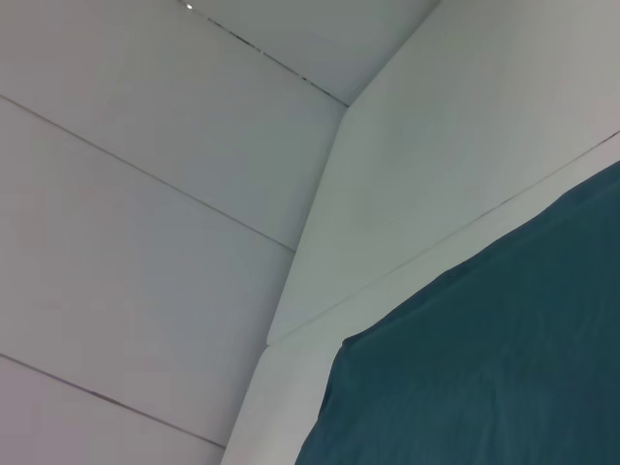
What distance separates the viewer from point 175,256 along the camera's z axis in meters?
1.050

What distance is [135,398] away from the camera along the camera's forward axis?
937mm

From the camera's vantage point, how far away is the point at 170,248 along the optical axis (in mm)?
1050

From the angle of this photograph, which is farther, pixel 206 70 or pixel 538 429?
pixel 206 70

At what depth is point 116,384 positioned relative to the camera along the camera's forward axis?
933 millimetres

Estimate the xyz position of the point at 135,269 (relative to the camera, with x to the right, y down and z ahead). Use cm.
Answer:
(-30.9, 5.9, 100.9)

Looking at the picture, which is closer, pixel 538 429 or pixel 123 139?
pixel 538 429

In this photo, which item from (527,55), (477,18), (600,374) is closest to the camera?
(600,374)

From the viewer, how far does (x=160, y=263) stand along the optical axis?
1.033 metres

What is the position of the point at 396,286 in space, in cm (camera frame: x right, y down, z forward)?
(9.1, 5.7, 66.0)

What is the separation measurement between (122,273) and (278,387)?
13.53 inches

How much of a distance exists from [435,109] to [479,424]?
512 mm

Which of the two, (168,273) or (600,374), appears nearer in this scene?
(600,374)

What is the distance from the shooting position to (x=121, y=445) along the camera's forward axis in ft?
2.968

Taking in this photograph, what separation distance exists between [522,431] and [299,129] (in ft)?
3.198

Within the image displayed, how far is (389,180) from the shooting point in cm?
85.4

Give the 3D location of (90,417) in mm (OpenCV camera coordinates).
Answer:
(-343, 277, 901)

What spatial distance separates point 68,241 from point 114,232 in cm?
7.5

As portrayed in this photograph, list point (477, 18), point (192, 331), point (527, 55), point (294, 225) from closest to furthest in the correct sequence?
point (527, 55) < point (477, 18) < point (192, 331) < point (294, 225)

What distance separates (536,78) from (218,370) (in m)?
0.692

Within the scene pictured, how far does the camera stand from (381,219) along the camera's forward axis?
2.656 feet

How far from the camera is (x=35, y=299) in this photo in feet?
3.024

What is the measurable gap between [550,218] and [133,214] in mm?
767
